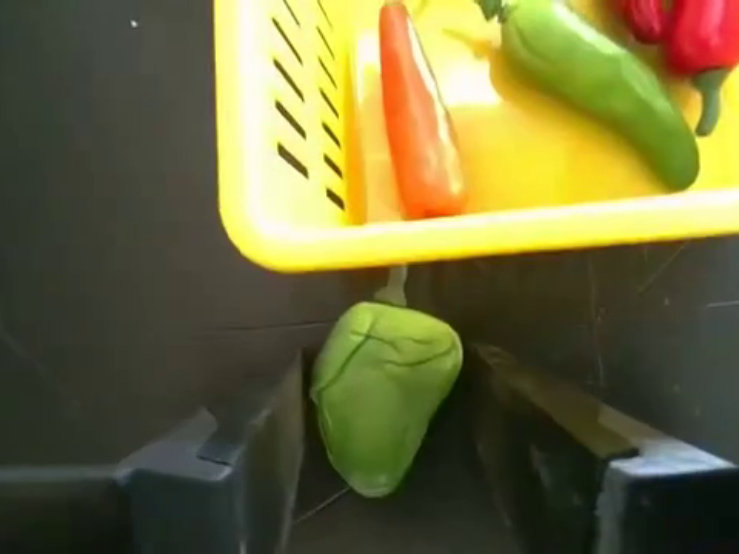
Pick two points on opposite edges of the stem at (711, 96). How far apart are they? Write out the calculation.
Real size ≈ 1.3 cm
Edge pixels: (711, 70), (711, 131)
Apparent size = 131 − 70 = 61 px
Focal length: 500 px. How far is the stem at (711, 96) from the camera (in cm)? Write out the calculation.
Distance from the camera = focal length × real size ÷ apparent size = 500 × 1.3 ÷ 61 = 10.7 cm
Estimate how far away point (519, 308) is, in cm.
11.5
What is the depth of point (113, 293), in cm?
12.8
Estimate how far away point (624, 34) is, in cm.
11.6
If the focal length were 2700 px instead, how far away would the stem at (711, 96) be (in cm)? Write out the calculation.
Distance from the camera = focal length × real size ÷ apparent size = 2700 × 1.3 ÷ 61 = 57.5 cm
